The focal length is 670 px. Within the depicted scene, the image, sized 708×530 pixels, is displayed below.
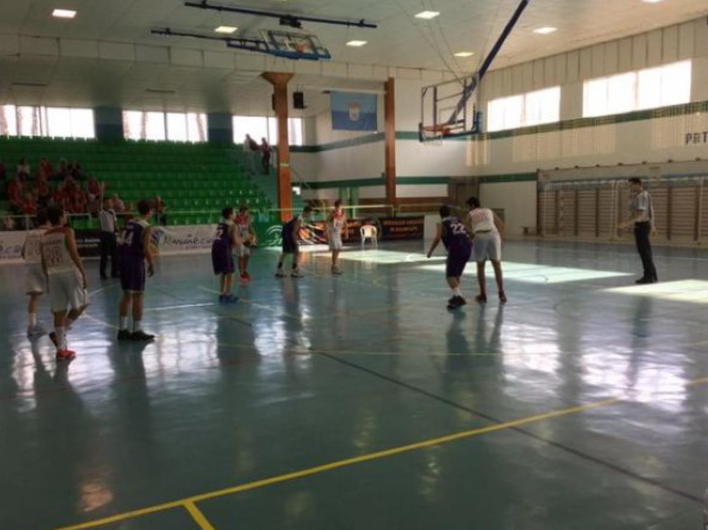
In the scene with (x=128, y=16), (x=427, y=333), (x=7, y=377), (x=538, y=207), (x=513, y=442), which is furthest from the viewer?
(x=538, y=207)

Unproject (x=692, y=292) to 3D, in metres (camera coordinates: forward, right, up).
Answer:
(12.09, 6.13, -0.50)

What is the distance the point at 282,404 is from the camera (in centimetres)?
581

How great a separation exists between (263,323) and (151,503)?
5895 mm

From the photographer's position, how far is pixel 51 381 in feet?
22.2

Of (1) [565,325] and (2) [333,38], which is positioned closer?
(1) [565,325]

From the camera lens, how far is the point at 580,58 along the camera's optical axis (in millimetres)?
27448

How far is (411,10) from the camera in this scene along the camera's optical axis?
2107 centimetres

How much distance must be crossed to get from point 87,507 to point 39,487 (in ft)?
1.68

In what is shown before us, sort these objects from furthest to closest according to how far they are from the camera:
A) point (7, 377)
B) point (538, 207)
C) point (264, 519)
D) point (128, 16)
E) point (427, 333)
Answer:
point (538, 207) → point (128, 16) → point (427, 333) → point (7, 377) → point (264, 519)

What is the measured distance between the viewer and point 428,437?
489cm

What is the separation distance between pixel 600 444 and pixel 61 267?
6.04 meters

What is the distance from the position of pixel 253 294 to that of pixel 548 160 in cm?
2017

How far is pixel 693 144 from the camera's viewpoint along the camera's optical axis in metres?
23.5

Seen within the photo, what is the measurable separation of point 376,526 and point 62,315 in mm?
5487

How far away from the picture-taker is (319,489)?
13.2 feet

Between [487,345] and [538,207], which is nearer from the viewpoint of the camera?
[487,345]

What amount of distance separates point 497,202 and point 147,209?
25.4 metres

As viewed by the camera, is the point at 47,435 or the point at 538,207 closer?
the point at 47,435

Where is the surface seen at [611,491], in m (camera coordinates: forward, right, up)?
(3.95, 1.53, -1.35)

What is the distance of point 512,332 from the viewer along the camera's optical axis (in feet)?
28.8

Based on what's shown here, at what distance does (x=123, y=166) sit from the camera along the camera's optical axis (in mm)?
30504

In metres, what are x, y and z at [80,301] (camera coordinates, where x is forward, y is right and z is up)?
(7.83, -3.22, -0.43)
